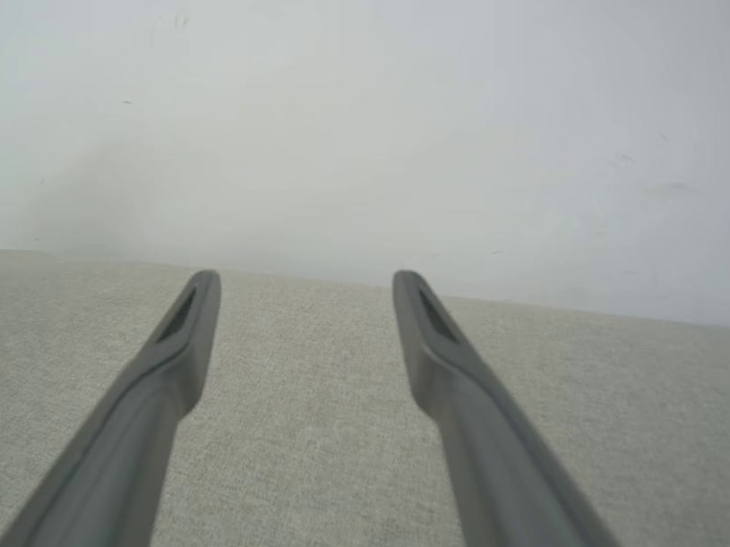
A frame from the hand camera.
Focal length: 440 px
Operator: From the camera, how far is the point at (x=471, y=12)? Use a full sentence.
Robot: The picture puts the point at (x=471, y=12) at a depth of 42.9 cm.
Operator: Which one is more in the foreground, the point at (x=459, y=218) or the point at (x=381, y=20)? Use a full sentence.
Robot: Looking at the point at (x=459, y=218) and the point at (x=381, y=20), what sits nearer the lens is the point at (x=381, y=20).
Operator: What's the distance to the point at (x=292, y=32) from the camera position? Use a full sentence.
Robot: From where the picture was taken, the point at (x=292, y=32) is about 46.4 cm away.
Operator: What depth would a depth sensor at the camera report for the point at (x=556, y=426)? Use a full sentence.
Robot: In camera coordinates, the point at (x=556, y=426) has a depth of 26.0 cm.
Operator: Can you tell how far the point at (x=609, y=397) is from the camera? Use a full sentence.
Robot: The point at (x=609, y=397) lies at roughly 28.6 cm from the camera.
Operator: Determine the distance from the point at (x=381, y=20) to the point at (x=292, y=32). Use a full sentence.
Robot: The Euclidean distance from the point at (x=381, y=20) to the point at (x=292, y=32) measures 9.8 cm.
